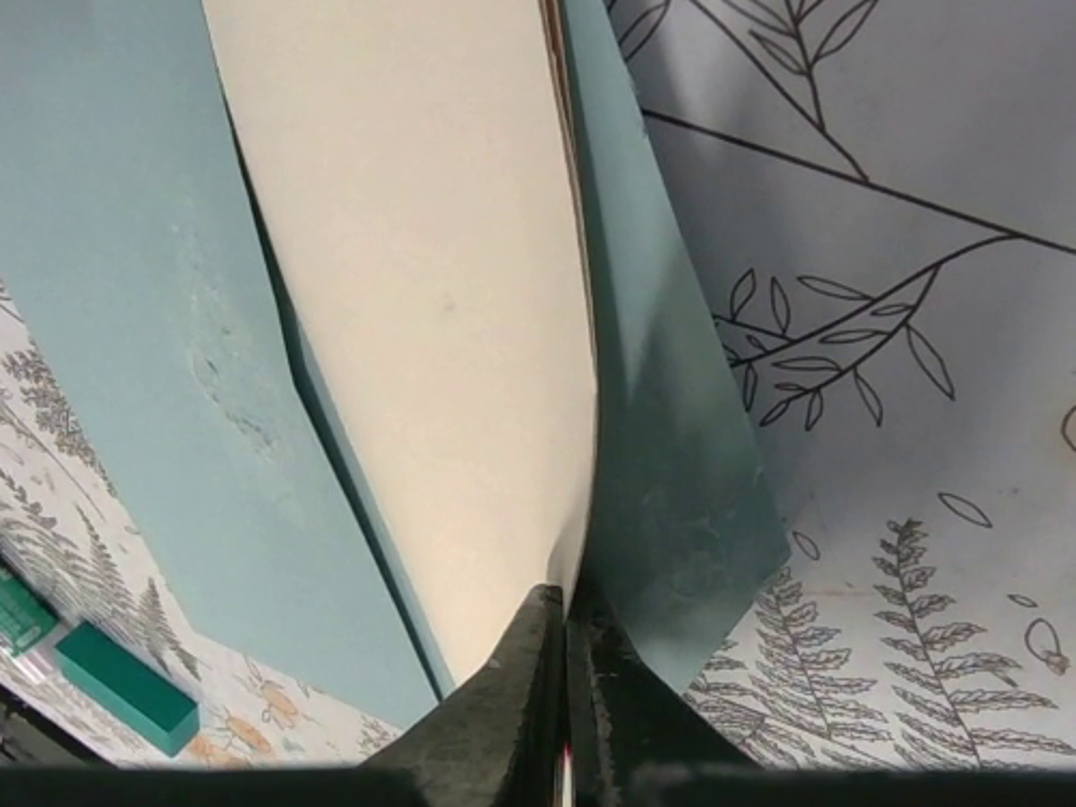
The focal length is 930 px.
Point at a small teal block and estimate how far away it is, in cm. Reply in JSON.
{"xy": [99, 666], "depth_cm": 30.7}
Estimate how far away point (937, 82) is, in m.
0.084
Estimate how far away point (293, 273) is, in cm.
14.1
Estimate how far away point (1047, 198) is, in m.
0.086
